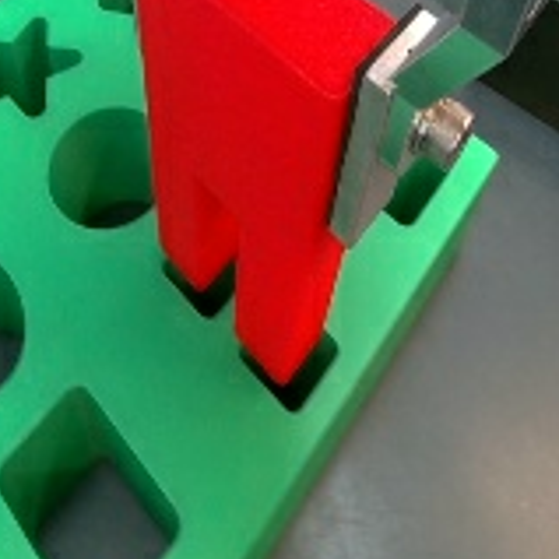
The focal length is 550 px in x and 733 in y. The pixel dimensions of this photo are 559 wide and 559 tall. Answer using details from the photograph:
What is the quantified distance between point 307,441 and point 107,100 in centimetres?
14.3

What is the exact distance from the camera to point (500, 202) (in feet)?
0.988

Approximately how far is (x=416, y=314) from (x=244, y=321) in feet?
0.332

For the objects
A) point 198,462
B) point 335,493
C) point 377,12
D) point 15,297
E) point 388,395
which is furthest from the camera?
point 388,395

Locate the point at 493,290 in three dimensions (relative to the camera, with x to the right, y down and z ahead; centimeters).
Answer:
(10.2, 0.3, 27.6)

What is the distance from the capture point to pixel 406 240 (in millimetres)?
221

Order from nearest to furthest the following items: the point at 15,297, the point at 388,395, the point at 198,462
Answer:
the point at 198,462, the point at 15,297, the point at 388,395

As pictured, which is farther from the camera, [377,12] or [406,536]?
[406,536]

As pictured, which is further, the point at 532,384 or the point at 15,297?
the point at 532,384

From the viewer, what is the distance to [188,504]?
170 mm

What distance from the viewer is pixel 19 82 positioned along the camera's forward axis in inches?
10.47

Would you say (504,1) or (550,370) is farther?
(550,370)

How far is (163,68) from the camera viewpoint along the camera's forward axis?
14.5cm

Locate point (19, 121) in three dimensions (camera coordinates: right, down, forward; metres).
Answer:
(-0.115, -0.052, 0.229)

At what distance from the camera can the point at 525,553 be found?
22.5 centimetres

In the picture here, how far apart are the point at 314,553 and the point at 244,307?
0.083m

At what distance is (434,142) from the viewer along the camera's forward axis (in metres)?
0.114

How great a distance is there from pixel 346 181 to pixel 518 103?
252mm

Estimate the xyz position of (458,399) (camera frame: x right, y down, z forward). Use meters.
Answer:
(0.076, 0.038, 0.250)

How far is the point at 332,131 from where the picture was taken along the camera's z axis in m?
0.115

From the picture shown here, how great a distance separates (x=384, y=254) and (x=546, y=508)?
9.9 cm

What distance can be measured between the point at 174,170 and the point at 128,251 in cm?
4.8

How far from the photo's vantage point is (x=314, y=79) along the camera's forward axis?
111 mm
